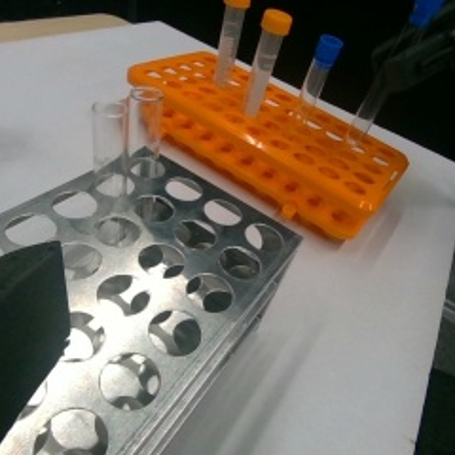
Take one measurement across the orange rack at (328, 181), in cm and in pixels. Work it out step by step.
Actual size ≈ 23.9 cm
Edge pixels: (131, 67), (379, 205)
Size in pixels = √((379 - 131)² + (205 - 67)²) = 284 px
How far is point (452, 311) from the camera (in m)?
1.300
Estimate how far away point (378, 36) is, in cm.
108.3
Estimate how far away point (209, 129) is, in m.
0.335
